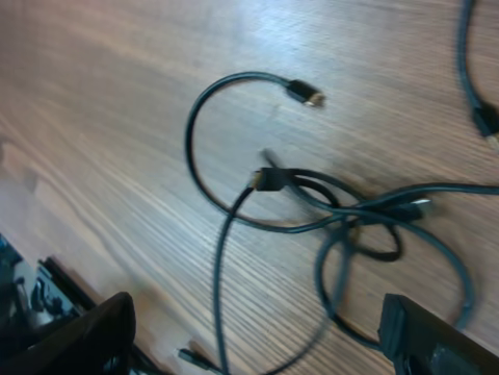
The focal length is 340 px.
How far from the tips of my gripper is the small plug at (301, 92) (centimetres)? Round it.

21 cm

